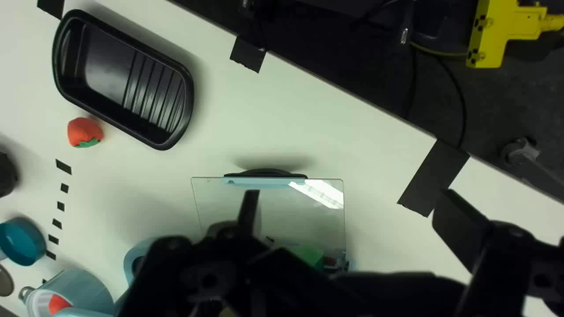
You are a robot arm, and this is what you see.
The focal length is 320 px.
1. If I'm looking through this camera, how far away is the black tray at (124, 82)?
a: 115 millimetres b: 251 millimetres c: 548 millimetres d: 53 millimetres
c
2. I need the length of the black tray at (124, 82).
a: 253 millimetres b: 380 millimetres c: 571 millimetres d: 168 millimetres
a
